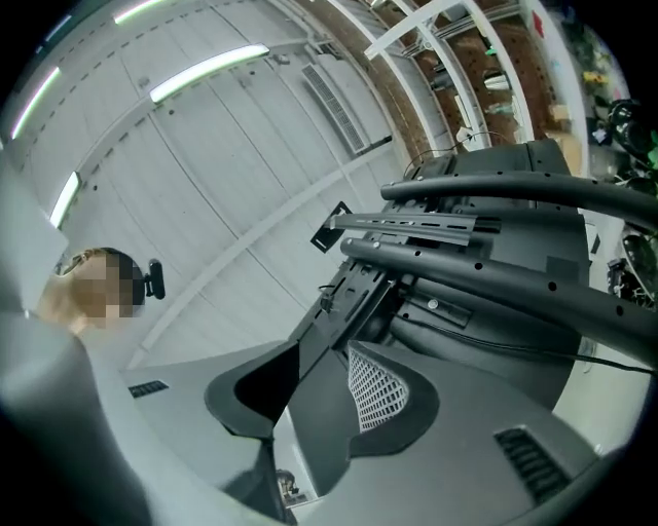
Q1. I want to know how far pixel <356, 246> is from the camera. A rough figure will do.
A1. Pixel <356, 246> is at a depth of 0.4 m.

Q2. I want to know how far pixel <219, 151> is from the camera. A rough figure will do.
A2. Pixel <219, 151> is at a depth of 1.2 m.

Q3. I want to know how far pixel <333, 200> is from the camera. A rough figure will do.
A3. Pixel <333, 200> is at a depth of 1.8 m.

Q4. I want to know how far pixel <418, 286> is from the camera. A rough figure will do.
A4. Pixel <418, 286> is at a depth of 0.3 m.

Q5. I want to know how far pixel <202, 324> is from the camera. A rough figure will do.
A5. Pixel <202, 324> is at a depth of 1.4 m.

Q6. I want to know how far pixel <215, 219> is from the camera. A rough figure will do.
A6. Pixel <215, 219> is at a depth of 1.3 m.

